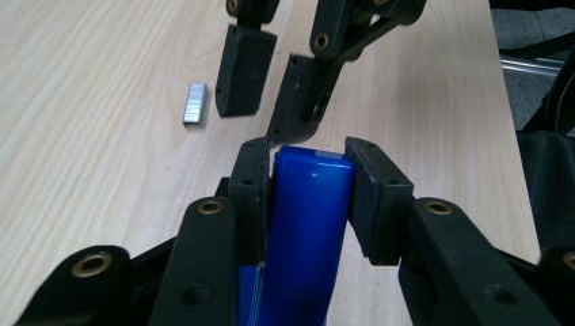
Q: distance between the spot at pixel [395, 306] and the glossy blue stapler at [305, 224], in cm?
About 11.9 cm.

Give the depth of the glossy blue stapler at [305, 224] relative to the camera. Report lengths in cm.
That's 7.8 cm.

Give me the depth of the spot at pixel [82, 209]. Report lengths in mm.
Somewhere near 186 mm.

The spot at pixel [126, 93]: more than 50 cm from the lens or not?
No.

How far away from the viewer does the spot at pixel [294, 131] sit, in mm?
About 117 mm.

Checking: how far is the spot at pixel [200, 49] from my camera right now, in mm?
Estimated at 252 mm.

